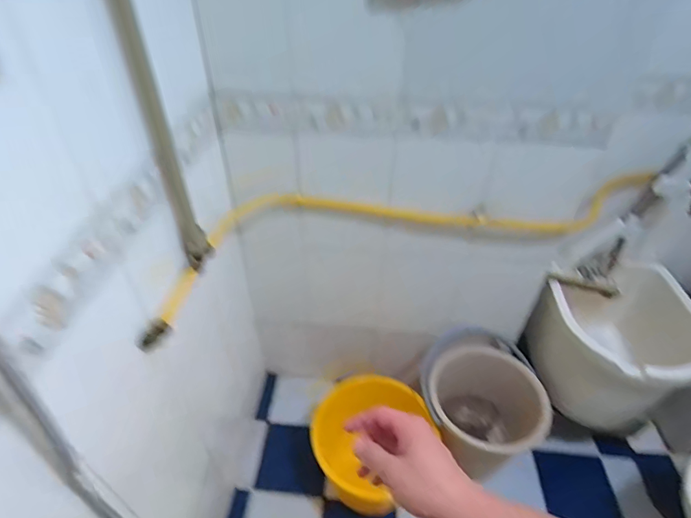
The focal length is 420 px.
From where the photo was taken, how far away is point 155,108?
56.4 centimetres

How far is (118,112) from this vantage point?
515 mm

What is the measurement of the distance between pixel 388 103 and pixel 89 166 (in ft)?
1.724

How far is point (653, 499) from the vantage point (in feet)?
3.994

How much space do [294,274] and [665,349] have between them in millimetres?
1032

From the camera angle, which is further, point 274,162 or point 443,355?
point 443,355

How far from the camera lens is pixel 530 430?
4.174ft

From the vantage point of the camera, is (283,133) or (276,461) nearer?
(283,133)

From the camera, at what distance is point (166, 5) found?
2.198 ft

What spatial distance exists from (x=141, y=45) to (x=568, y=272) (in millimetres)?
1154

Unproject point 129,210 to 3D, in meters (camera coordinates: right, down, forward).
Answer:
(-0.291, -0.065, 0.559)

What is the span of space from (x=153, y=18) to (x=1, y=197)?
17.77 inches

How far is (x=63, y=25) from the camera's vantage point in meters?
0.409

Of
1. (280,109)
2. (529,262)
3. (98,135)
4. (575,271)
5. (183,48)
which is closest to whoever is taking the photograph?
(98,135)

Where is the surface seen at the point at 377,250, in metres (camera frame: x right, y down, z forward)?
(0.086, -0.023, 1.129)

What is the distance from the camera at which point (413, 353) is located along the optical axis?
50.62 inches

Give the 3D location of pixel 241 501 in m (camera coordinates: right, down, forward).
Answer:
(-0.289, 0.673, 1.142)

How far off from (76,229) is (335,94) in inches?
20.06

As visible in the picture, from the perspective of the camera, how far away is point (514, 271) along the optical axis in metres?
1.099

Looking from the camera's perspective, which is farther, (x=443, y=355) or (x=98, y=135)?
(x=443, y=355)

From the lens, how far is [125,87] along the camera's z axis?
523 millimetres

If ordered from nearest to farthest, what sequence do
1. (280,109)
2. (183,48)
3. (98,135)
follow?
1. (98,135)
2. (183,48)
3. (280,109)

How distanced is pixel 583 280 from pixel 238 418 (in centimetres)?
107.0
